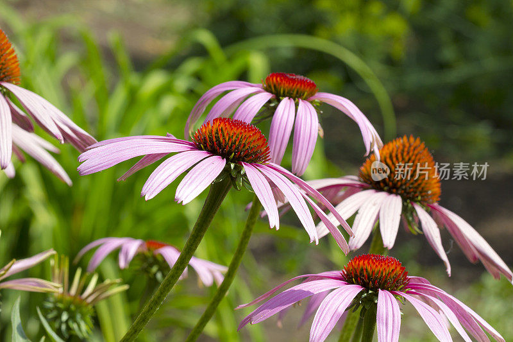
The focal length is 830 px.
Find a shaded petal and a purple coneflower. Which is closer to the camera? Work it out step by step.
Shaded petal: pixel (304, 136), depth: about 33.4 cm
Purple coneflower: pixel (213, 166), depth: about 28.5 cm
Depths: 28.5 < 33.4
Closer: purple coneflower
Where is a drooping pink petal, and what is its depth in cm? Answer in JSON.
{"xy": [290, 299], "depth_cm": 28.1}
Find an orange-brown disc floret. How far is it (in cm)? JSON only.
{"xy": [406, 171], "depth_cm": 39.1}
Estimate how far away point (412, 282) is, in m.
0.311
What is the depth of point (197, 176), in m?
0.278
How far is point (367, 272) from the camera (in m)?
0.299
